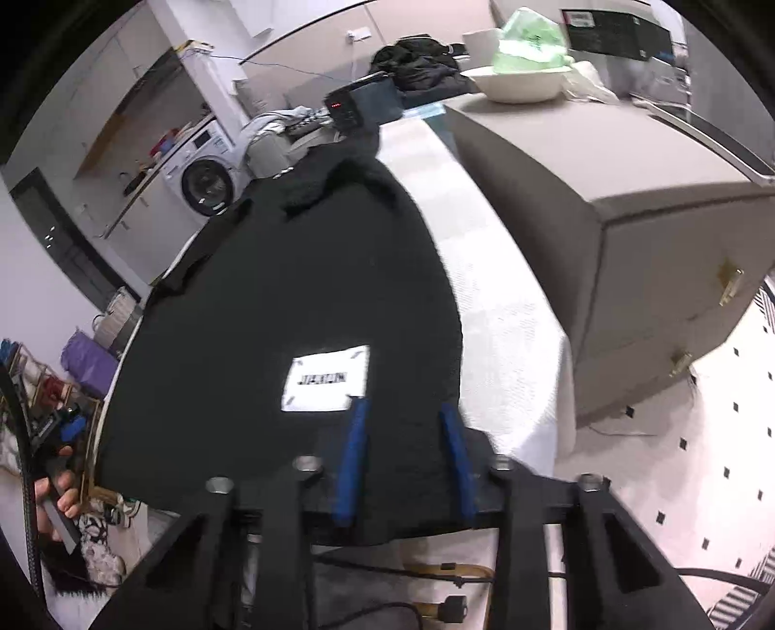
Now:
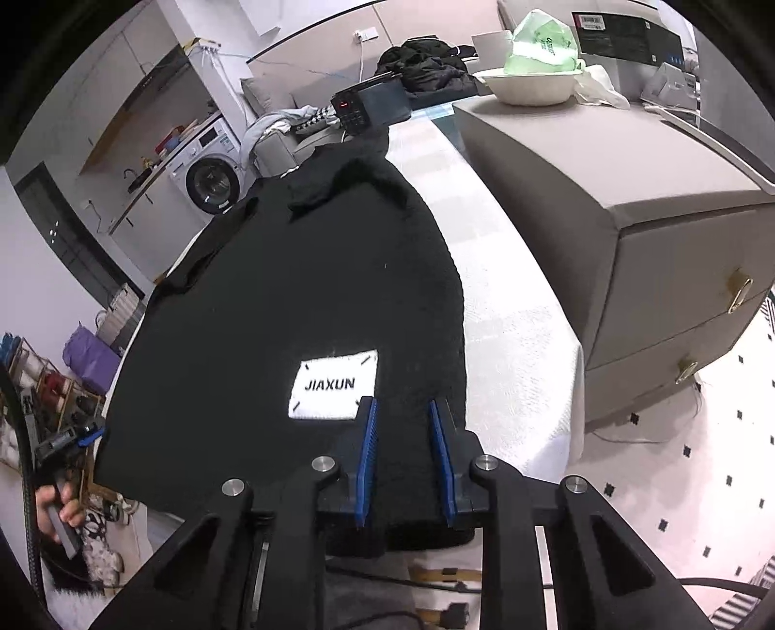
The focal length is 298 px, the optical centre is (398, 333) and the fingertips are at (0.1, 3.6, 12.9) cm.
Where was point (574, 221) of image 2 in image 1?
[560, 216]
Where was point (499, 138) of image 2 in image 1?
[487, 136]
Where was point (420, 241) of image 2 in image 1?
[410, 239]
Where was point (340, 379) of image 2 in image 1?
[332, 373]
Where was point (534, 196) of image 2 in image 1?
[522, 193]
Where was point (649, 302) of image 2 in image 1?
[637, 294]
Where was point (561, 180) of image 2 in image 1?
[546, 176]
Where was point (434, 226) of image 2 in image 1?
[423, 224]
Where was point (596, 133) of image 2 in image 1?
[585, 128]
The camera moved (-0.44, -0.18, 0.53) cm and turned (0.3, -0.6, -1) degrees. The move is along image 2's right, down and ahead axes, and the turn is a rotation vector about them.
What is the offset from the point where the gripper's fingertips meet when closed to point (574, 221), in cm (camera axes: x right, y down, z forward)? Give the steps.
Match in image 1: (560, 216)
Lens distortion: too large to triangulate
Depth by eye ≈ 15.3 cm
Right of the camera ≈ 11.0 cm
Down from the camera ≈ -7.0 cm
From the fingertips = (right, down, depth) - fingertips = (11.0, -7.0, 15.3) - (0.1, 3.6, 12.9) = (10.9, -10.6, 2.4) cm
Would closing now pinch that exact spot? no
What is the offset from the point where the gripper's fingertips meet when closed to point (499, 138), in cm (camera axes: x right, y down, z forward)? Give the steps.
Match in image 1: (487, 136)
Lens distortion: too large to triangulate
Depth by eye ≈ 22.1 cm
Right of the camera ≈ 9.3 cm
Down from the camera ≈ -18.0 cm
From the fingertips = (right, down, depth) - fingertips = (9.3, -18.0, 22.1) - (0.1, 3.6, 12.9) = (9.2, -21.6, 9.2) cm
Would closing now pinch that exact spot? no
